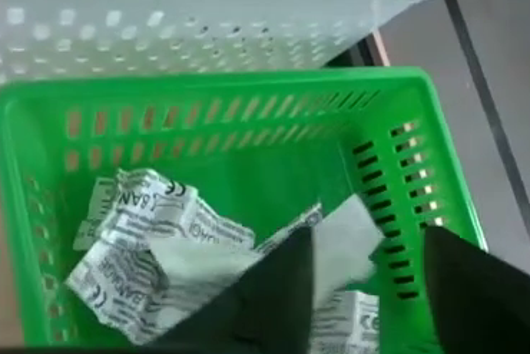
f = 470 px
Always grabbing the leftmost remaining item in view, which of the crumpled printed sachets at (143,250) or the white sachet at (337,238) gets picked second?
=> The white sachet.
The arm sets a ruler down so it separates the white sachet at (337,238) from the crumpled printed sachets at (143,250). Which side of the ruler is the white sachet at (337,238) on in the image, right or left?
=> Right.
